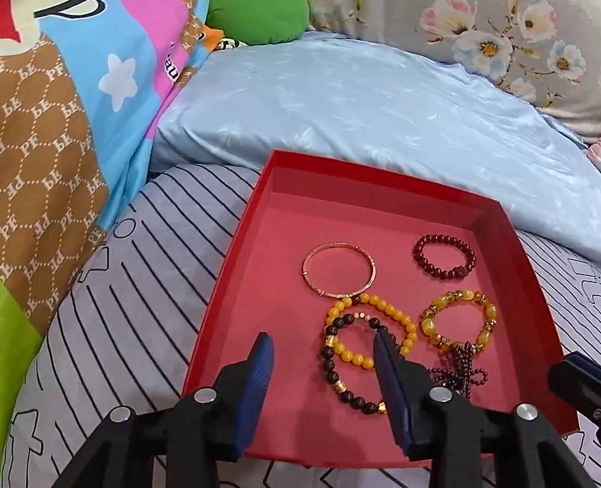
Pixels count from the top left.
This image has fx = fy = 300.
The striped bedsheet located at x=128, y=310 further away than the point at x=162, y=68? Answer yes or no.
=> No
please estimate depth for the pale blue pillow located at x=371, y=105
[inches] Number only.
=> 17
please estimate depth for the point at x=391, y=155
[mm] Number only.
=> 316
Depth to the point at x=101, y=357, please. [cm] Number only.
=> 16
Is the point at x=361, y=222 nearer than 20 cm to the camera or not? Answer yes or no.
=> No
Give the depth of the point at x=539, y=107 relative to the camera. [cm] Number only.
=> 80
